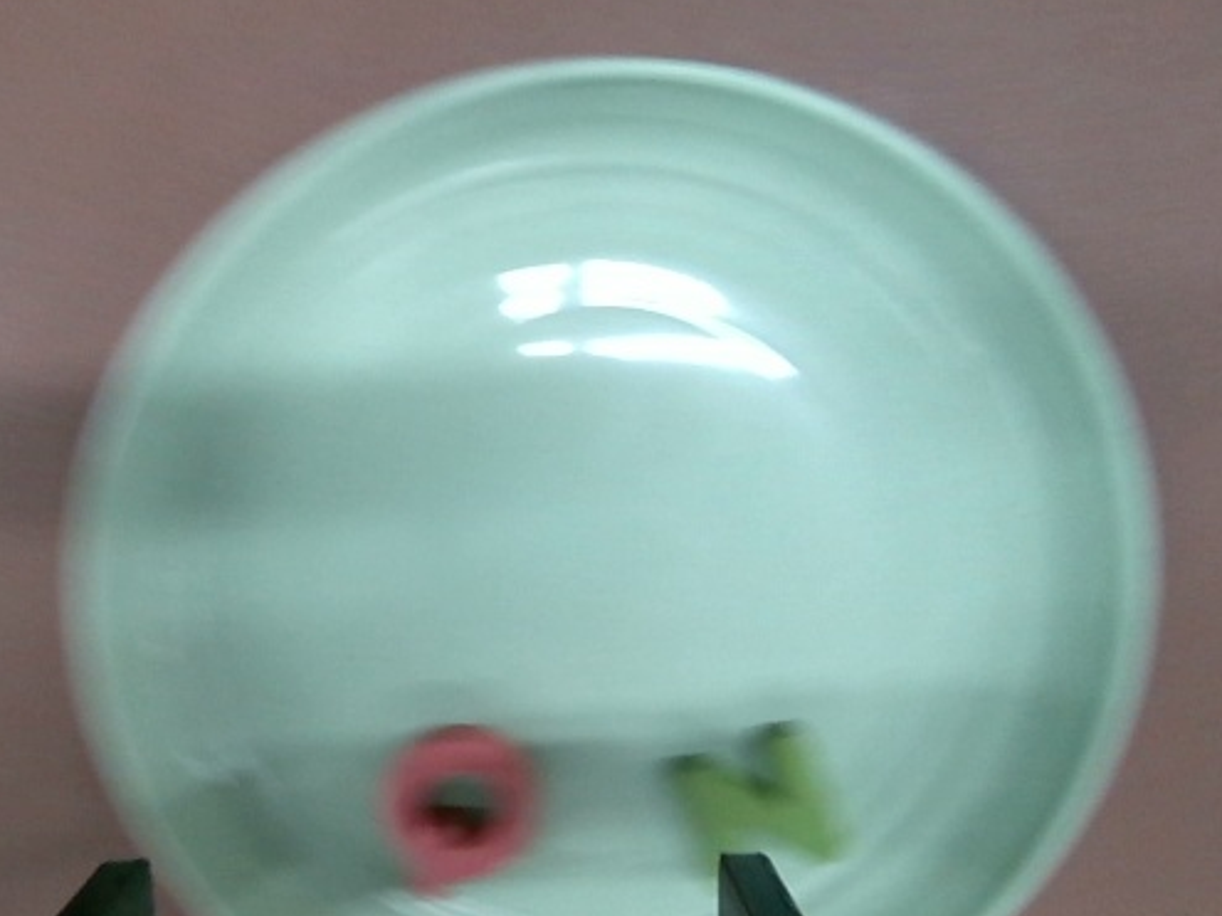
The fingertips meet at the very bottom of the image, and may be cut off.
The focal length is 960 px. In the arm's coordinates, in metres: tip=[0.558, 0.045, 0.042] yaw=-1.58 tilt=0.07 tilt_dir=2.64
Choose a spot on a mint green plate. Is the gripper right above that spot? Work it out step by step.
Mint green plate: at (618, 411)
Going straight down, the gripper lands at: (453, 775)
Offset right in the image ~ 0.035 m
Offset up in the image ~ 0.075 m
Image right, in the arm's axes = (cos(yaw), sin(yaw)) = (cos(-1.58), sin(-1.58)) = (-0.009, -1.000)
Image up, in the arm's axes = (-sin(yaw), cos(yaw)) = (1.000, -0.009)
Move = offset right * image right + offset up * image up = 0.035 * (-0.009, -1.000) + 0.075 * (1.000, -0.009) = (0.075, -0.036) m
New position = tip + move = (0.558, 0.045) + (0.075, -0.036) = (0.633, 0.009) m
Distance to move = sqrt(0.075**2 + (-0.036)**2) = 0.083 m
Lined up (within 0.02 m)? 0.083 >= 0.02, so no
